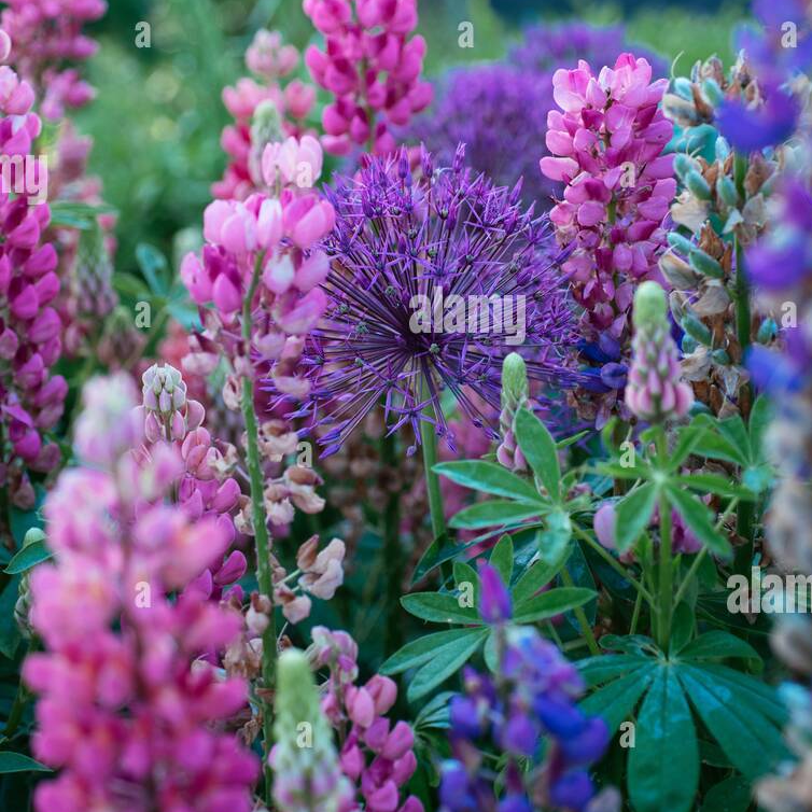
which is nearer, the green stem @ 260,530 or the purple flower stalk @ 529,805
Out of the green stem @ 260,530 and the purple flower stalk @ 529,805, closest to the camera is the purple flower stalk.
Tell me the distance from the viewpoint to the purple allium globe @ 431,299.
Measured from the camera, the purple allium globe @ 431,299 is 104.8 cm away.
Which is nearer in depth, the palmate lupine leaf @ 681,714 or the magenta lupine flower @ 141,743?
Between the palmate lupine leaf @ 681,714 and the magenta lupine flower @ 141,743, the one more in the foreground is the magenta lupine flower.
